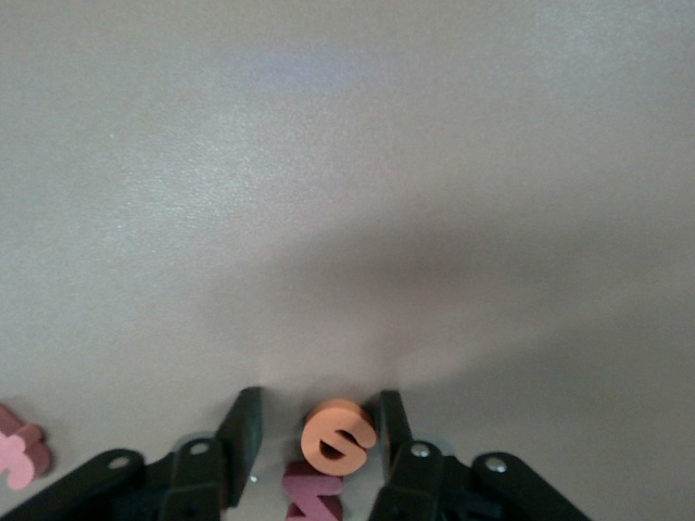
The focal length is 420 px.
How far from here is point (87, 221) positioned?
150 mm

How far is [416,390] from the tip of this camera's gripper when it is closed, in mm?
39

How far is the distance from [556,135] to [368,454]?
13.3 cm

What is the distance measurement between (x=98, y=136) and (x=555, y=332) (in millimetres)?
178

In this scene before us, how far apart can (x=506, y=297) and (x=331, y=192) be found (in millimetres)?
73

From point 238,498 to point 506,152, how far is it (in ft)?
0.468

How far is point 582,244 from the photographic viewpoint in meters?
0.148

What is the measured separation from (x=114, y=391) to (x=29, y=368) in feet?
0.108

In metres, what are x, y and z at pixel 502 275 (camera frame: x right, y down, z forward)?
(0.054, 0.005, 0.150)

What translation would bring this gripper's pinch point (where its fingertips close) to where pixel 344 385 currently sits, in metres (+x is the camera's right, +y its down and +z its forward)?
(0.009, -0.014, -0.009)

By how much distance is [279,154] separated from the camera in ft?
0.482

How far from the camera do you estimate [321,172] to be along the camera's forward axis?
0.483 ft

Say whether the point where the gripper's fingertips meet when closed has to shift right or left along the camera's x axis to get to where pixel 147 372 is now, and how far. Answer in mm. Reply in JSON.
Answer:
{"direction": "left", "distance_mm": 65}

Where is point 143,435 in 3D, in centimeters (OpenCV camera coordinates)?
(-7.8, 6.6, 15.8)

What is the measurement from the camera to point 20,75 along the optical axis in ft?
0.479

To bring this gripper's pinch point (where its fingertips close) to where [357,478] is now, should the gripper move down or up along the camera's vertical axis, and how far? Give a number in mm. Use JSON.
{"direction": "down", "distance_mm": 22}

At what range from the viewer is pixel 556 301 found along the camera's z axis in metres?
0.150

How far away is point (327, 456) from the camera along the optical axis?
150mm

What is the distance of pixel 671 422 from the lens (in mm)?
154

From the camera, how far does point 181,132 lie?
5.79 inches

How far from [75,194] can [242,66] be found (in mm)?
75

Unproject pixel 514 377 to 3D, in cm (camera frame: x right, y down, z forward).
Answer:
(6.0, 4.2, 15.3)
